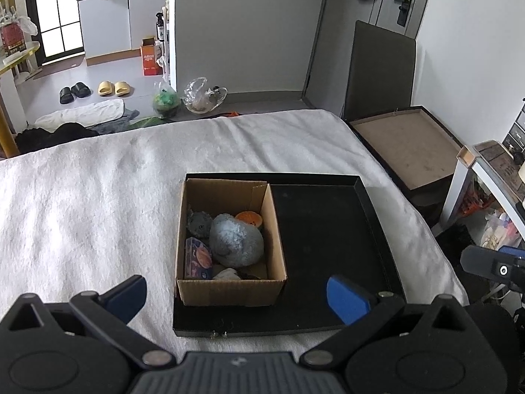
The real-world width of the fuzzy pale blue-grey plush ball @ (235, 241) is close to 0.082 metres.
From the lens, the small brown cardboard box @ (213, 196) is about 0.482 metres away.
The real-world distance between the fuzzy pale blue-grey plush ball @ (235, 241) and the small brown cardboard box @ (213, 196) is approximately 0.119 metres.
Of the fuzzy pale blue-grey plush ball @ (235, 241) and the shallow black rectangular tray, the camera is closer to the fuzzy pale blue-grey plush ball.
